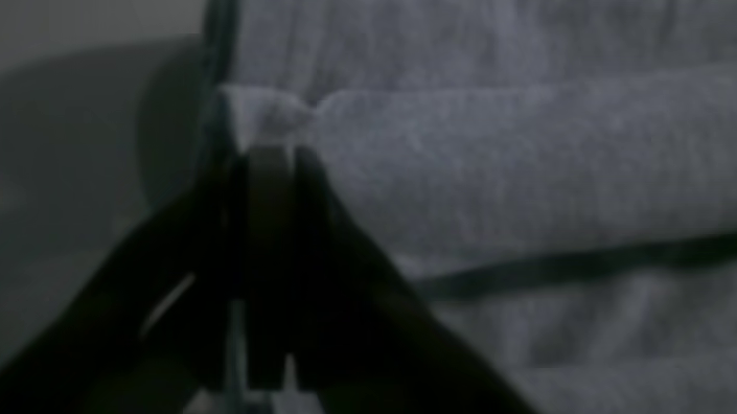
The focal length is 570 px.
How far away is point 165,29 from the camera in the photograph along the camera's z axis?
0.132m

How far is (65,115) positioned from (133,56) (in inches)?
0.85

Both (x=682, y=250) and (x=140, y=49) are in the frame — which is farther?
(x=682, y=250)

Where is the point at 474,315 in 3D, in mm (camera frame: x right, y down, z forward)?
(26, 28, 156)

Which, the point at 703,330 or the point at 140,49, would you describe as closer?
the point at 140,49

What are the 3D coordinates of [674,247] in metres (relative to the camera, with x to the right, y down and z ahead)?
(0.084, 0.012, 0.179)

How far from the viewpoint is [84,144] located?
0.125 metres

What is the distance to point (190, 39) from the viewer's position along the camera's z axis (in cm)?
13.5

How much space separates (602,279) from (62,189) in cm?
14.4

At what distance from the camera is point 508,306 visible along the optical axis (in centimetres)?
16.0

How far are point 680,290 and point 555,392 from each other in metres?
0.049

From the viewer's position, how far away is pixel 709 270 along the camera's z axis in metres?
0.184

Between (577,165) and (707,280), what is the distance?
6.1 cm

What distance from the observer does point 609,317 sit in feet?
0.559

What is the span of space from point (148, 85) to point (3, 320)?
0.215ft

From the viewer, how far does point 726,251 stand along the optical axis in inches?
7.31

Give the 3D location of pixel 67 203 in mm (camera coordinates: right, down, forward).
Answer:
(-71, -1, 124)

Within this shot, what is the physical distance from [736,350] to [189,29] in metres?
0.177

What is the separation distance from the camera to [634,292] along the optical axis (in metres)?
0.173

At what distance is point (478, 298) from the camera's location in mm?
157

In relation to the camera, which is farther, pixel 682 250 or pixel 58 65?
pixel 682 250
